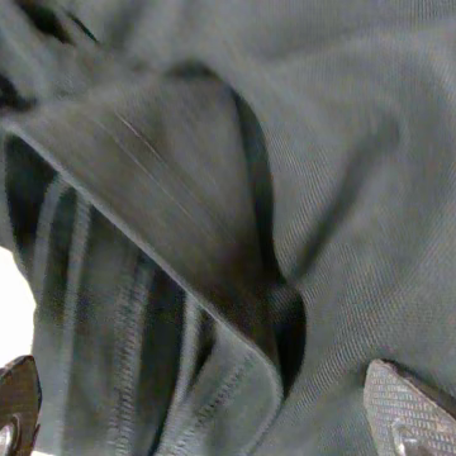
Along the tool axis, the black cloth located at (293, 185) sits beyond the tool tip by 3.7 cm.
To line the gripper up with the black cloth located at (293, 185), it should move 2.3 cm to the right and 3.4 cm up.
